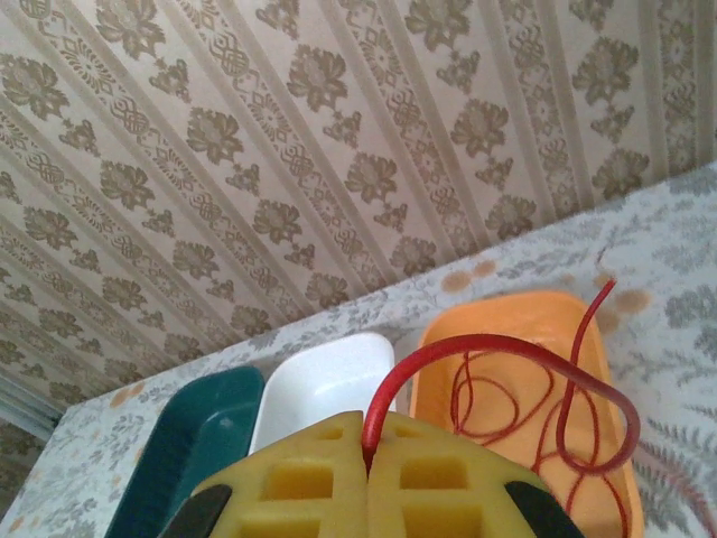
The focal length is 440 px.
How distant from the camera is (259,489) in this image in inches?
2.51

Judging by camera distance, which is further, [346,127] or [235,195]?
[235,195]

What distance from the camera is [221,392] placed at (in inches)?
22.90

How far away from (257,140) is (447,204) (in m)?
0.252

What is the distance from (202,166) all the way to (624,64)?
0.493 m

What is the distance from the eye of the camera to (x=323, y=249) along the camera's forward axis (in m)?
0.616

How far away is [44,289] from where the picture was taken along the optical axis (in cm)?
65.9

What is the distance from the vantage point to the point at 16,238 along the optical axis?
599mm

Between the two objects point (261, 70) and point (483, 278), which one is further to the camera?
point (483, 278)

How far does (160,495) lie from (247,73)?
0.496 metres

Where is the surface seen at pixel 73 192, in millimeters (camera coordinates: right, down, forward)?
(-370, -98, 556)

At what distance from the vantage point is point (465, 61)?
46.3 centimetres

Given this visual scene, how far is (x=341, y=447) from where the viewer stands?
7.4cm

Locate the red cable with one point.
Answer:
(493,342)

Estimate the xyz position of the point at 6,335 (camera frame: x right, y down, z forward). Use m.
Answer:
(-0.592, 0.111, 0.720)

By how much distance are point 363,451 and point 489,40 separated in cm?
48.1

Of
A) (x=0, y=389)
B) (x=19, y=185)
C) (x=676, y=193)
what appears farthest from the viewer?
(x=0, y=389)

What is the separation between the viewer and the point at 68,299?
2.207 feet
